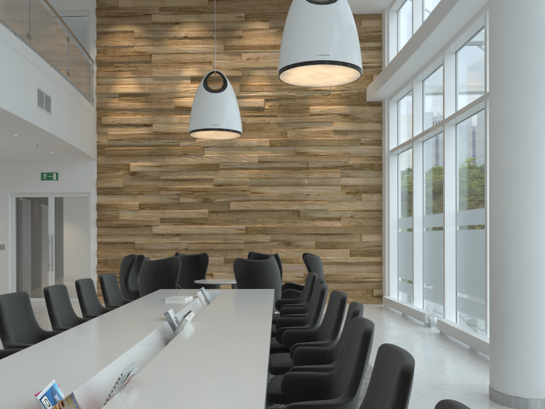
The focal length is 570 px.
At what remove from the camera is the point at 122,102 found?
12458 millimetres

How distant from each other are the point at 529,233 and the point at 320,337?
75.2 inches

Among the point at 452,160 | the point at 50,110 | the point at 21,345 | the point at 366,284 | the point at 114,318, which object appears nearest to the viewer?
the point at 21,345

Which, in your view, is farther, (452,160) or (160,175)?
(160,175)

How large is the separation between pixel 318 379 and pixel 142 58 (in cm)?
1058

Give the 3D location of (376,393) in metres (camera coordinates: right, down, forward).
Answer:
(0.43, 0.77, 2.29)

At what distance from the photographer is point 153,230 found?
1225 centimetres

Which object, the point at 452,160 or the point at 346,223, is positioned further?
the point at 346,223

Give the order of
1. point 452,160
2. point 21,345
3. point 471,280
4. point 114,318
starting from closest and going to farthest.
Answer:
point 21,345
point 114,318
point 471,280
point 452,160

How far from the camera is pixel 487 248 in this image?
701 centimetres

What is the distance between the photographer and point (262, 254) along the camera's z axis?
34.9ft

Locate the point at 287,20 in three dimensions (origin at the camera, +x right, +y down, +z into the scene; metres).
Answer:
(0.16, -1.85, 5.88)

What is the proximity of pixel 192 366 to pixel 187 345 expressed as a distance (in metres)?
0.58

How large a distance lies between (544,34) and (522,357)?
2.63 metres

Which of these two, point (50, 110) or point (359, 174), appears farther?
point (359, 174)

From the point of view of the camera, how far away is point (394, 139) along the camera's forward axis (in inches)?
466

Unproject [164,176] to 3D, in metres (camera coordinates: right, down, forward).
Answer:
(-2.32, -0.60, 12.32)

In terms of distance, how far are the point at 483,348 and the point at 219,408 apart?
5.11 meters

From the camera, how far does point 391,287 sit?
38.3 feet

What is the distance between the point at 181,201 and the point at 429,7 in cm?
614

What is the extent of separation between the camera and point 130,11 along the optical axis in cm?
1254

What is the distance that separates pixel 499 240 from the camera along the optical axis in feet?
15.7

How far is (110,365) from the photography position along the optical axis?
3018 millimetres
